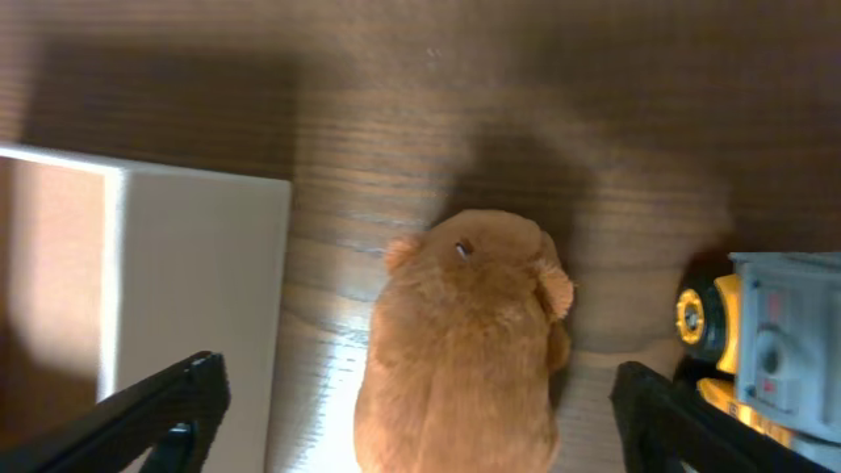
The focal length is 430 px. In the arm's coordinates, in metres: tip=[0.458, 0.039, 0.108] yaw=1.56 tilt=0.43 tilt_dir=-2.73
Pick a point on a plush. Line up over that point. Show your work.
Plush: at (468, 347)
Spot straight below the gripper: (441, 338)
Offset right in the picture ≈ 0.008 m
Offset up in the picture ≈ -0.002 m
Picture right, in the arm's axes = (cos(yaw), sin(yaw)) = (cos(1.56), sin(1.56)) = (0.011, 1.000)
Picture up, in the arm's axes = (-sin(yaw), cos(yaw)) = (-1.000, 0.011)
Move = offset right · picture right + offset up · picture up = 0.008 · (0.011, 1.000) + (-0.002) · (-1.000, 0.011) = (0.002, 0.008) m
New position = tip + move = (0.458, 0.039) + (0.002, 0.008) = (0.460, 0.047) m
Length of the move = √(0.002² + 0.008²) = 0.008 m
Lined up before the move (within 0.02 m)? 0.008 < 0.02, so yes
